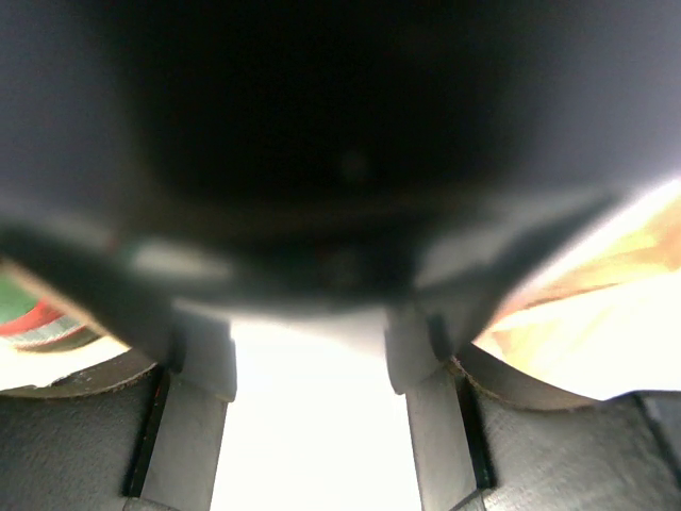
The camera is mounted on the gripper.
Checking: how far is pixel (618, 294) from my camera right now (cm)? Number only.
16.9
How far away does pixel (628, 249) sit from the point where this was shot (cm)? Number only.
17.5
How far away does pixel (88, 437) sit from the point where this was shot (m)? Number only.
0.031
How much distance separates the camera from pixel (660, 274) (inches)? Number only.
6.5
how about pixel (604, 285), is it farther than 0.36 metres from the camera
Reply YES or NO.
NO.
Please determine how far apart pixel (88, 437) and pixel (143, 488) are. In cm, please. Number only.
0.6
